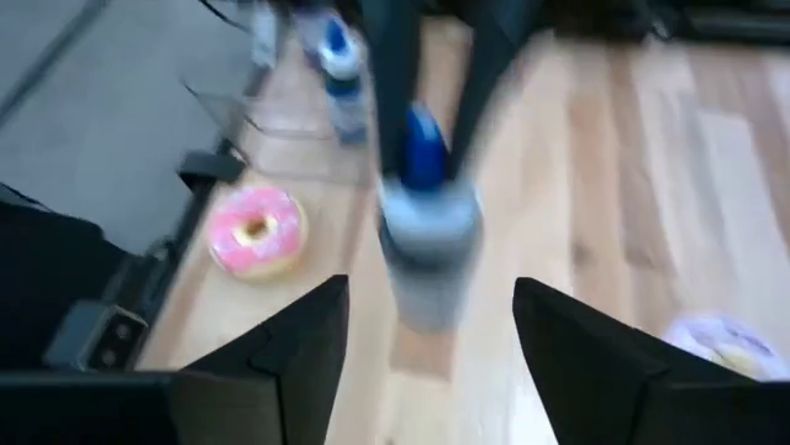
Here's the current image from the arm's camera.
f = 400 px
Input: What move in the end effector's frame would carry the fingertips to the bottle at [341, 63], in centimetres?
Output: left: 5.3 cm; up: 6.5 cm; forward: 23.8 cm
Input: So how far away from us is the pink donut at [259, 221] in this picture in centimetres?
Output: approximately 32.9 cm
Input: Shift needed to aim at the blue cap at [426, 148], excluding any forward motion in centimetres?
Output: left: 0.3 cm; up: 3.8 cm
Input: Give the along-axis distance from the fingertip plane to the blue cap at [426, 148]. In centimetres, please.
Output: approximately 0.5 cm
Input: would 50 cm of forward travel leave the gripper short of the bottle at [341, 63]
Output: nope
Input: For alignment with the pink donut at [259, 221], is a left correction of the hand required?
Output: yep
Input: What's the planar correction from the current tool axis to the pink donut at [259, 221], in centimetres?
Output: left: 12.3 cm; down: 5.7 cm
